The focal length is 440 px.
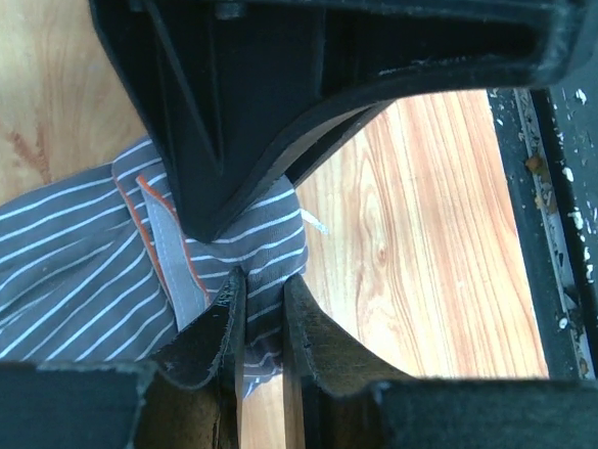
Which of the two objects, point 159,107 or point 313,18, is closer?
point 313,18

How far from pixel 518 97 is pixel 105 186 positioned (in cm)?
22.1

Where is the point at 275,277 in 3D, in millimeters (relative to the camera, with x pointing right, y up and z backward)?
(-8, -16, -137)

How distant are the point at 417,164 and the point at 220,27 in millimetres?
132

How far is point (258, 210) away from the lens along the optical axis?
13.5cm

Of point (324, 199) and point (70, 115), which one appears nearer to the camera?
point (70, 115)

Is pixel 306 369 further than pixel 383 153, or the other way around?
pixel 383 153

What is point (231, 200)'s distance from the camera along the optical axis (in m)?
0.120

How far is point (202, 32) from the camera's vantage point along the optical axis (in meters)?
0.097

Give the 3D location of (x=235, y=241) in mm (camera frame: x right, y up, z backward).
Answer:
(-20, -5, -138)

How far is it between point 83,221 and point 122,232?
14 mm

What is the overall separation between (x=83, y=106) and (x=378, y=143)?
0.122 m

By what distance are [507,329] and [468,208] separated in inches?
2.38

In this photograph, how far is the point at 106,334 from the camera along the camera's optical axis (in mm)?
147

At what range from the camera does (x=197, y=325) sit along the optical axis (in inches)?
3.77

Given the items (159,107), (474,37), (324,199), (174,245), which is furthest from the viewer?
(324,199)

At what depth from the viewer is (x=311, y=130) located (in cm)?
8.5

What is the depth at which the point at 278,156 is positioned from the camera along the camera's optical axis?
0.096 meters

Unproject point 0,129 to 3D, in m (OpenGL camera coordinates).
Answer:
(-0.107, 0.034, -0.151)

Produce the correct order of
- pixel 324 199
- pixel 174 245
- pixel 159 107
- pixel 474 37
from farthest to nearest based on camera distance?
pixel 324 199
pixel 174 245
pixel 159 107
pixel 474 37

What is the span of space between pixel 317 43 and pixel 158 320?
4.46 inches

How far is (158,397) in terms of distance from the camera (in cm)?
3.6

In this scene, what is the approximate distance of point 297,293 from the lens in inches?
4.76
